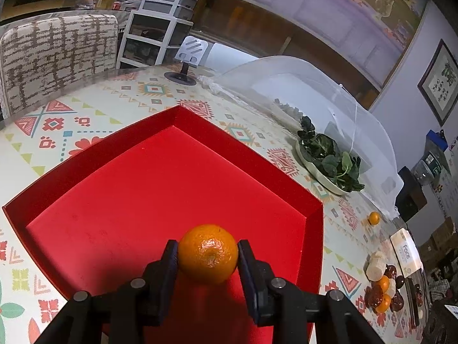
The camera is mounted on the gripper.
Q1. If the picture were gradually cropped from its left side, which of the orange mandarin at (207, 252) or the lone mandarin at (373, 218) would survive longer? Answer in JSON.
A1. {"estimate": "the lone mandarin"}

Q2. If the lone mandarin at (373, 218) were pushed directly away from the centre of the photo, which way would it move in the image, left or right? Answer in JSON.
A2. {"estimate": "right"}

